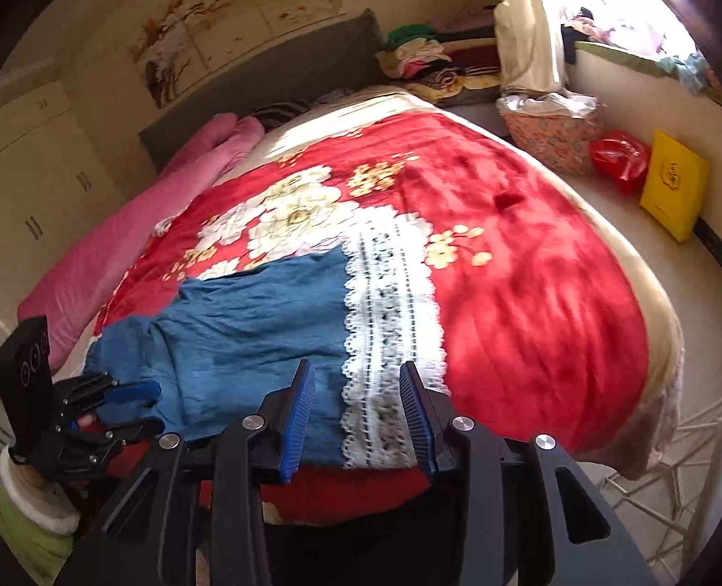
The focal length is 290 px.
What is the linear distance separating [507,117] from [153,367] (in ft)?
5.257

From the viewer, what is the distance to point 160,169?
74.53 inches

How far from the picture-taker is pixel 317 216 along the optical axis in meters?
0.371

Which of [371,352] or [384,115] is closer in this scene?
[371,352]

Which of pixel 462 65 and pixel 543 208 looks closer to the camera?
pixel 543 208

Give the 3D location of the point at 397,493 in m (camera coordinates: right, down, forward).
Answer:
(0.024, 0.127, 0.147)

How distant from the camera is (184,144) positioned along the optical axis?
5.810ft

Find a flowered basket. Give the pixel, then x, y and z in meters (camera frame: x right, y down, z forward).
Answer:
(552, 137), at (0.888, -0.721, 0.945)

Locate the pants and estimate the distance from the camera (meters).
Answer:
[247, 327], 0.243 meters

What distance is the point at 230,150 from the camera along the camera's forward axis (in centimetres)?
101.3

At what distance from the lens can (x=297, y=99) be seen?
5.165 feet

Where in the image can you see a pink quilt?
[103, 252]

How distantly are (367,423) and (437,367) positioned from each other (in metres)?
0.058

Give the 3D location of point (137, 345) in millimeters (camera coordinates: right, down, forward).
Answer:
(-304, 70, 295)

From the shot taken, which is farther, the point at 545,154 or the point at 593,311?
the point at 545,154

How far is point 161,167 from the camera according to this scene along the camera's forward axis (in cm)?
188.7

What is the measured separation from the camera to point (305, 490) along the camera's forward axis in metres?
0.172

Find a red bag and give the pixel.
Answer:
[620,156]

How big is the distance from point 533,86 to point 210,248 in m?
1.590

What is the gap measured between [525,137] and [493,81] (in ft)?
1.431

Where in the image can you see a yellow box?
(673, 192)

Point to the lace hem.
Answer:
[391,318]

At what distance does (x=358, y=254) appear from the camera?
0.265m
